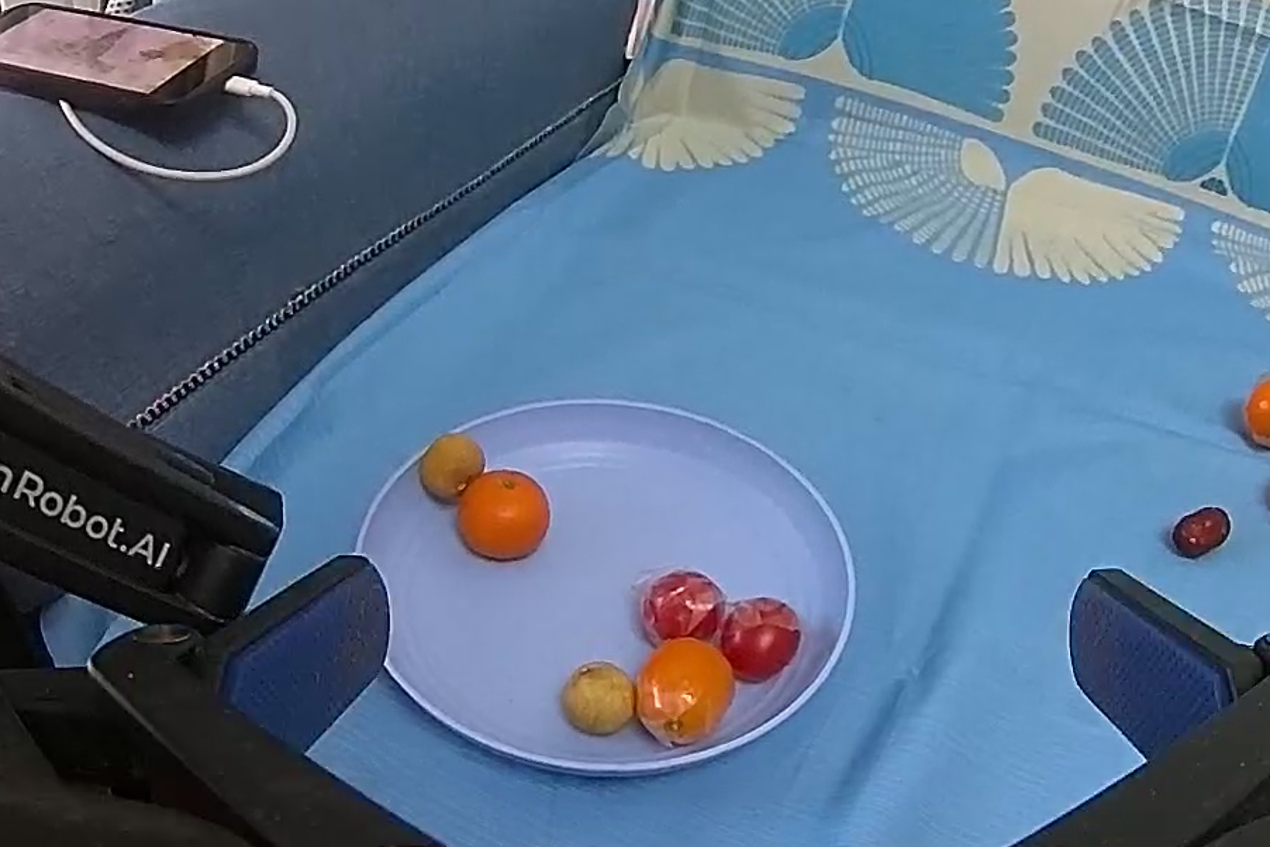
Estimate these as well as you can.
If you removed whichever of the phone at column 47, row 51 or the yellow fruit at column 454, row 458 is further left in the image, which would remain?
the yellow fruit
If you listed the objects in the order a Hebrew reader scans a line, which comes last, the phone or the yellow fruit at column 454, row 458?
the phone
